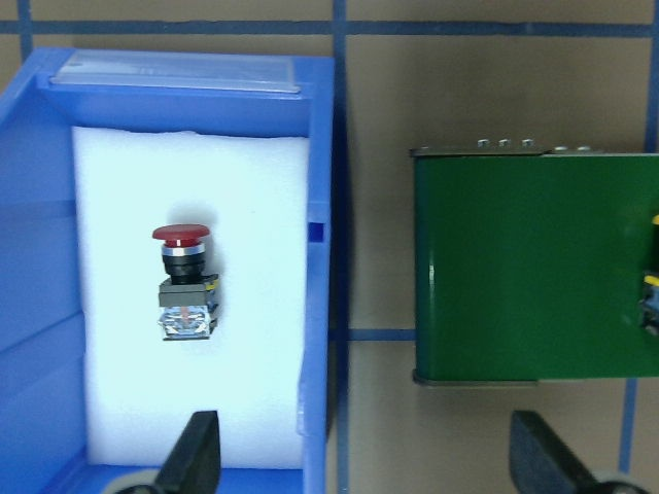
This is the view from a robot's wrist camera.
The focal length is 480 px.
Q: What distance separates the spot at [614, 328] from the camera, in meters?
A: 0.316 m.
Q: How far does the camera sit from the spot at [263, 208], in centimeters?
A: 35.5 cm.
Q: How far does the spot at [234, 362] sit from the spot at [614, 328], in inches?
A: 10.7 in.
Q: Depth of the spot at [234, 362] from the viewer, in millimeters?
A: 371 mm.
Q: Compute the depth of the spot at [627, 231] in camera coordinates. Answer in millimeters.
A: 308 mm.
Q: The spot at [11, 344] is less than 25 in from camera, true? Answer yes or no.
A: Yes.
